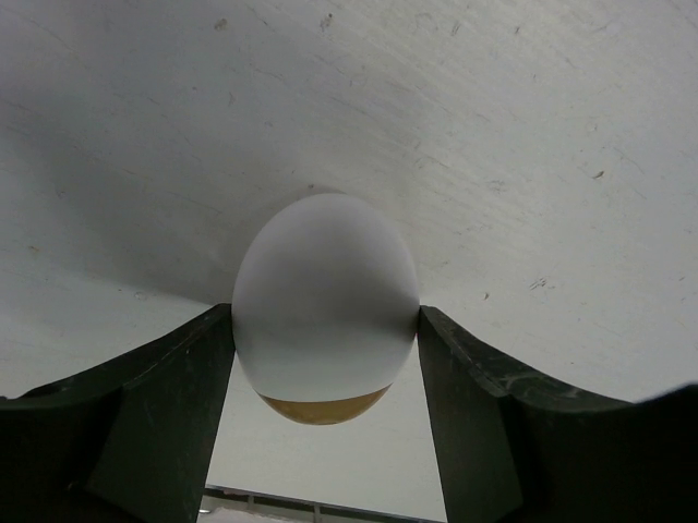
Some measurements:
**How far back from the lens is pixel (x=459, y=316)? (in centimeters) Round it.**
Maybe 17 cm.

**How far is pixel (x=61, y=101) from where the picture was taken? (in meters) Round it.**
Looks like 0.11 m.

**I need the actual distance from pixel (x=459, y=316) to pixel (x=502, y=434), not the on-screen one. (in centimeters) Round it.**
roughly 10 cm

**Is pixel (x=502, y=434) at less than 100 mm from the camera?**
Yes.

